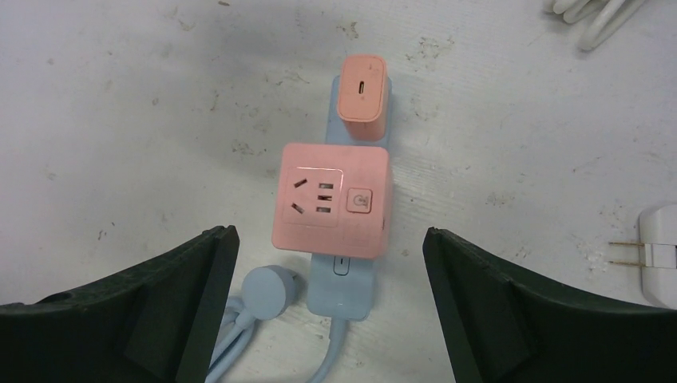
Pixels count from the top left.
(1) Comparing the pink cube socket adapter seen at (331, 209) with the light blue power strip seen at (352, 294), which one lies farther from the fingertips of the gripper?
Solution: the light blue power strip
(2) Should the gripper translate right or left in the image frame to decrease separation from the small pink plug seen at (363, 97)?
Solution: right
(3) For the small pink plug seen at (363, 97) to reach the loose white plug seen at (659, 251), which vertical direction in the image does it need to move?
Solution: down
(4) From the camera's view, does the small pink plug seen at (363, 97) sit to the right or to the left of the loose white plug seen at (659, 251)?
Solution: left
